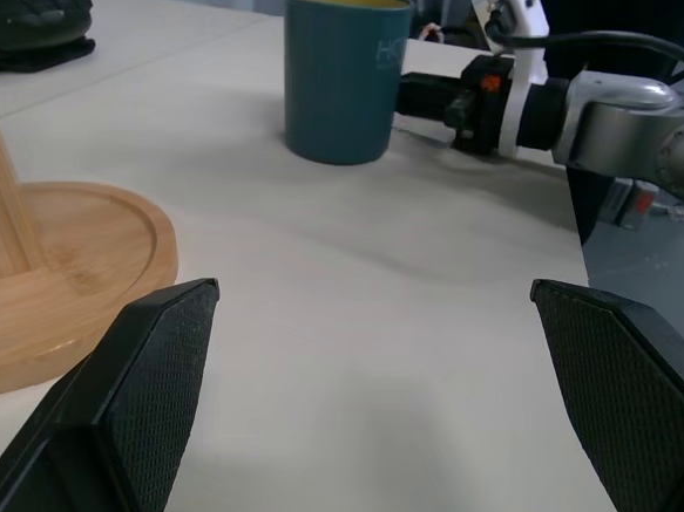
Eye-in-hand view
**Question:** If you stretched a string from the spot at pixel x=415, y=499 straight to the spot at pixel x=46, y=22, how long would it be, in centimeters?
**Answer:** 47.4

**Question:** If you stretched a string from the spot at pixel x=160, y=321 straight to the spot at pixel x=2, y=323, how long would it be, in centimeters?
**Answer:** 13.4

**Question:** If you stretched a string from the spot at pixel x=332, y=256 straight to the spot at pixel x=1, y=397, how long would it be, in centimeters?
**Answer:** 14.6

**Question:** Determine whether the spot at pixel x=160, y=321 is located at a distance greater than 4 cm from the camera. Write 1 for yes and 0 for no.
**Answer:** 1

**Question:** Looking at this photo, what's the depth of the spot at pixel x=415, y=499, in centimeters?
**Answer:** 13.7

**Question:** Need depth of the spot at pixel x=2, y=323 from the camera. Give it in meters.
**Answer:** 0.165

